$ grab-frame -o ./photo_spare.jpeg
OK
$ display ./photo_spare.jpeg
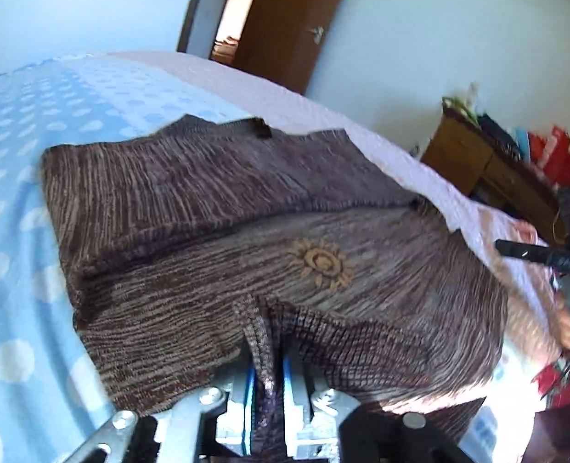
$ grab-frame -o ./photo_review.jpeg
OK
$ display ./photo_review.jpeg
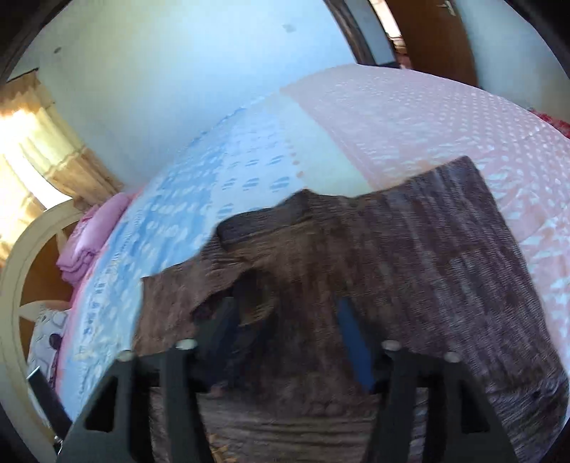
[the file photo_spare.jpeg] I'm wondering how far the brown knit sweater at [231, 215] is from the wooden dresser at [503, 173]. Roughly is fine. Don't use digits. One hundred fifty-four centimetres
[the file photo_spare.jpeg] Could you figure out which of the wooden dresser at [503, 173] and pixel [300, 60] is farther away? Pixel [300, 60]
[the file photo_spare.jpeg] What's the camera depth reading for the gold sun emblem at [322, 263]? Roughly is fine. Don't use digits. Twenty-two centimetres
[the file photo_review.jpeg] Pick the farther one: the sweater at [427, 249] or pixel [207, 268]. Pixel [207, 268]
